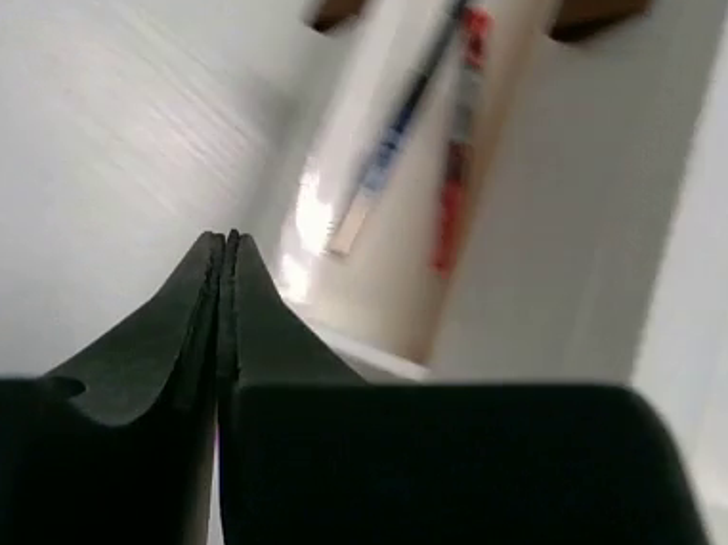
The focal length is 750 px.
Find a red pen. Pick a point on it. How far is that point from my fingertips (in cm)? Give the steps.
Where the fingertips would meet: pixel (226, 251), depth ≈ 14.9 cm
Red pen: pixel (476, 23), depth ≈ 32.6 cm
Forward = object depth - fingertip depth = 32.6 - 14.9 = 17.7 cm
Right of the fingertips ≈ 10.1 cm
Down from the fingertips ≈ -7.9 cm
Distance = √(forward² + right² + down²) = √(17.7² + 10.1² + (-7.9)²) = 21.9 cm
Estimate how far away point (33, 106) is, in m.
0.379
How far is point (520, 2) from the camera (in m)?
0.330
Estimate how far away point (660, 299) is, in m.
0.152
